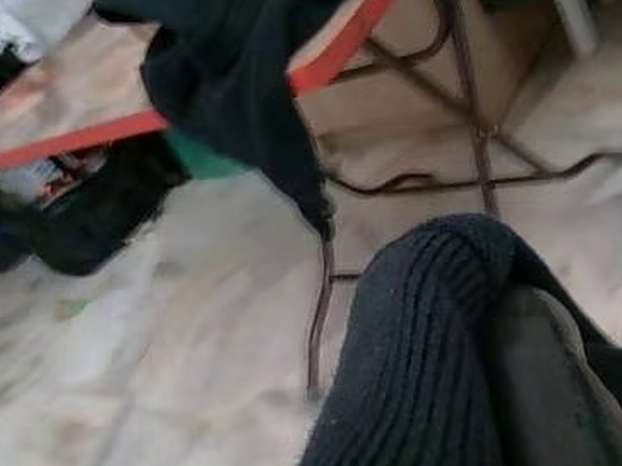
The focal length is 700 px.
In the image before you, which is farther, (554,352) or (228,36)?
(228,36)

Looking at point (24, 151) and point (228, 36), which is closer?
point (228, 36)

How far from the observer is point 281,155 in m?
0.506

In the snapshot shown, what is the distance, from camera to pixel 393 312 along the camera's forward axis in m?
0.070

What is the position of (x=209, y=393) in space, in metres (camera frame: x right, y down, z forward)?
(-0.215, 0.342, 1.484)

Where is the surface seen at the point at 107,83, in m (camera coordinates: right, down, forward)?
(-0.220, -0.161, 0.793)

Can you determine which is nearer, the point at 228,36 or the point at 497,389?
the point at 497,389

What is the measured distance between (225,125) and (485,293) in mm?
460

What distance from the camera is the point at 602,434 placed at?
0.060 meters

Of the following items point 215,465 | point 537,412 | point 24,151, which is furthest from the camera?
point 215,465

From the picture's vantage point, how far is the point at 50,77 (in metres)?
0.954

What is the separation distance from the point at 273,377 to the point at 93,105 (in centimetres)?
78.1

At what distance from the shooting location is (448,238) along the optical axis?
8.0cm

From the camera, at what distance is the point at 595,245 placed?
1.147 metres

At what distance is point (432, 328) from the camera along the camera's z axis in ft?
0.219

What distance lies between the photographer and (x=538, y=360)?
6.7 centimetres

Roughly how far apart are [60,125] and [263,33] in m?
0.368

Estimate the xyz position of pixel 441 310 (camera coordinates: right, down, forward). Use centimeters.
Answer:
(1.3, 0.8, 6.9)

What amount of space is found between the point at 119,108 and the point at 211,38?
0.211 m

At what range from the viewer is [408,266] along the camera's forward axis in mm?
75

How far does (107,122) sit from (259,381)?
0.843m

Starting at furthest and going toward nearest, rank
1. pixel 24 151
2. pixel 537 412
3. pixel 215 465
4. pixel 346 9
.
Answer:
pixel 215 465 → pixel 24 151 → pixel 346 9 → pixel 537 412

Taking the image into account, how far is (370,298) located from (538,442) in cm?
2.4
